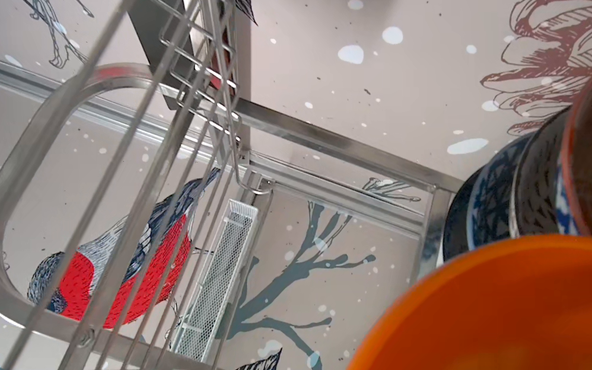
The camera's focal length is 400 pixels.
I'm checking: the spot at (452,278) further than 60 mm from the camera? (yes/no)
Yes

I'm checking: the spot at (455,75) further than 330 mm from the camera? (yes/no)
Yes

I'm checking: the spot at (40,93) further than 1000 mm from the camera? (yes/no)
No

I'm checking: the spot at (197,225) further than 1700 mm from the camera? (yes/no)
No

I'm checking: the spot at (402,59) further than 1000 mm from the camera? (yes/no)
No

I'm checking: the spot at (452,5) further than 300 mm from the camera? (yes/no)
Yes

